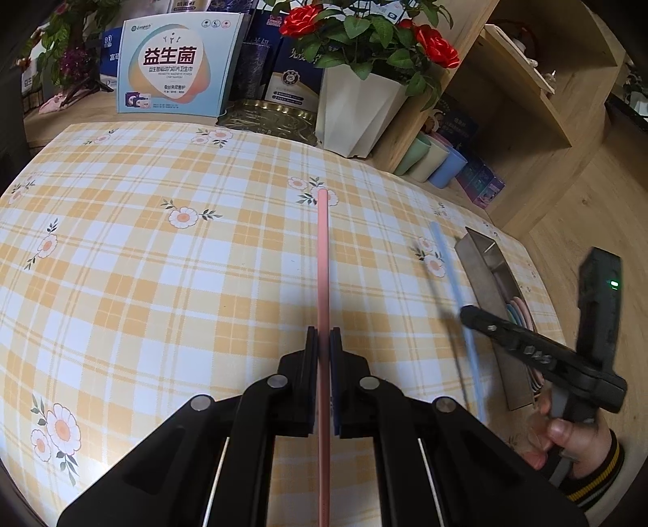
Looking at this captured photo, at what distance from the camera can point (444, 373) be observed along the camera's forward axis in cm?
21.9

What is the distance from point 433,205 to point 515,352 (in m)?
0.362

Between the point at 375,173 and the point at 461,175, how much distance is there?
1.525 ft

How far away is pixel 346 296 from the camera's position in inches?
9.15

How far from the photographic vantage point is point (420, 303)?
263 mm

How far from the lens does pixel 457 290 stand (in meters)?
0.304

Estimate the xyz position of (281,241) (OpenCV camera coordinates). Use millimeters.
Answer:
(-40, -28, 243)

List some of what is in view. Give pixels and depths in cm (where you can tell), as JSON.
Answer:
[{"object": "yellow plaid tablecloth", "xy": [162, 251], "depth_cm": 18.8}, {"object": "blue chopstick", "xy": [450, 268], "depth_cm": 32.9}, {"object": "printed box", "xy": [174, 65]}, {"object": "long pink chopstick", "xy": [323, 260], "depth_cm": 16.1}, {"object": "dark tray", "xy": [267, 118], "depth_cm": 47.2}]

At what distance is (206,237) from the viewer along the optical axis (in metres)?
0.214

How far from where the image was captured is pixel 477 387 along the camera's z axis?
0.221m

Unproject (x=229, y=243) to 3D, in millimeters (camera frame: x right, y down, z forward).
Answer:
(-86, -24, 220)

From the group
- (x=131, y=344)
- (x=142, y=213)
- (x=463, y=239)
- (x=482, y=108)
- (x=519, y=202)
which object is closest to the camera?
(x=131, y=344)

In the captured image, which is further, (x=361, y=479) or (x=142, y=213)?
(x=142, y=213)

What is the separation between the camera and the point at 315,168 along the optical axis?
1.152ft

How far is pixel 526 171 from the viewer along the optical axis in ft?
1.592

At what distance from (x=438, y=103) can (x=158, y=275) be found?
27.38 inches

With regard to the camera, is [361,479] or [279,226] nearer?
[361,479]

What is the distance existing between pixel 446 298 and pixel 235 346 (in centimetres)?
25.0
